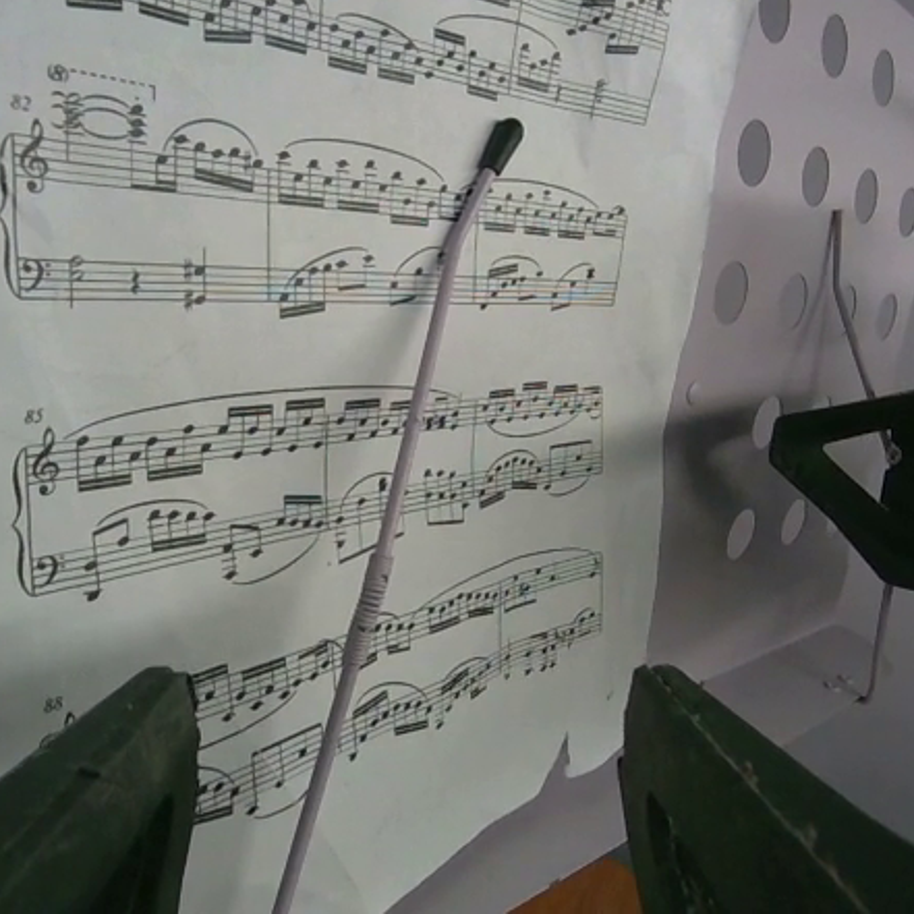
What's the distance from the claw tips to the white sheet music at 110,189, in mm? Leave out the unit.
91

